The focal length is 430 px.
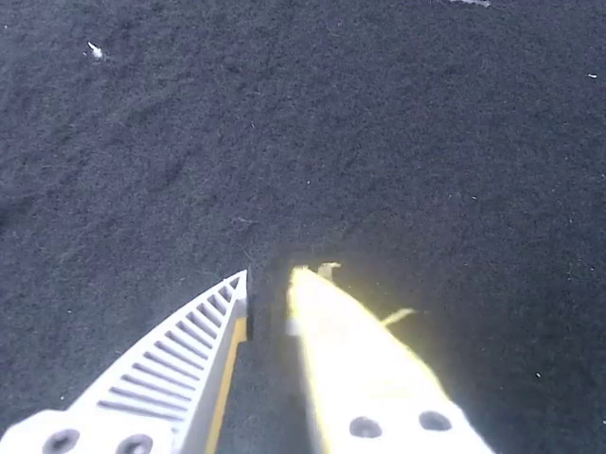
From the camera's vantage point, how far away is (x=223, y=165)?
0.625 feet

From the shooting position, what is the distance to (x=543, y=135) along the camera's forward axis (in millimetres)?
202

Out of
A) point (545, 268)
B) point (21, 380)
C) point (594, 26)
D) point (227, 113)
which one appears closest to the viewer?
point (21, 380)

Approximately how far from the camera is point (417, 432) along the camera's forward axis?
72 mm

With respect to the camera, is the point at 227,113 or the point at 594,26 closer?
the point at 227,113

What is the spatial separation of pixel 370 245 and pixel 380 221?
0.039 feet

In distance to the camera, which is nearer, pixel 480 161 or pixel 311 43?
pixel 480 161

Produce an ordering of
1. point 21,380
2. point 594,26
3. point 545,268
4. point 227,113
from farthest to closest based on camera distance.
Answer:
point 594,26
point 227,113
point 545,268
point 21,380

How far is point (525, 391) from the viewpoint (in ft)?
0.516

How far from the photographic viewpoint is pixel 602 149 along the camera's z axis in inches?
7.87

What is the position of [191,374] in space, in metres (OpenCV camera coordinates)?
(-0.021, 0.032, 0.089)

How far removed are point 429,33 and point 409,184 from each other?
0.305 ft

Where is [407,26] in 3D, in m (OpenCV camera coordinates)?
(0.061, -0.102, 0.228)

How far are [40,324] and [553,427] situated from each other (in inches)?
7.50

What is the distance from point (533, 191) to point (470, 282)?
0.054 meters

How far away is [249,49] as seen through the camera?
21.8cm

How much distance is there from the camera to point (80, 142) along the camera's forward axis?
193 mm

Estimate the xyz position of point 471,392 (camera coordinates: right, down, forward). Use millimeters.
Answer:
(65, 62, 157)

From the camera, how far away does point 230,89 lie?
20.8 cm

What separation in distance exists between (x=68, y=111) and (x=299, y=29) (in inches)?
4.74

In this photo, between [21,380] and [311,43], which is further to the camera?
[311,43]

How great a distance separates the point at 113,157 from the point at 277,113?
0.077 metres

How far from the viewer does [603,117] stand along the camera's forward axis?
0.208 m
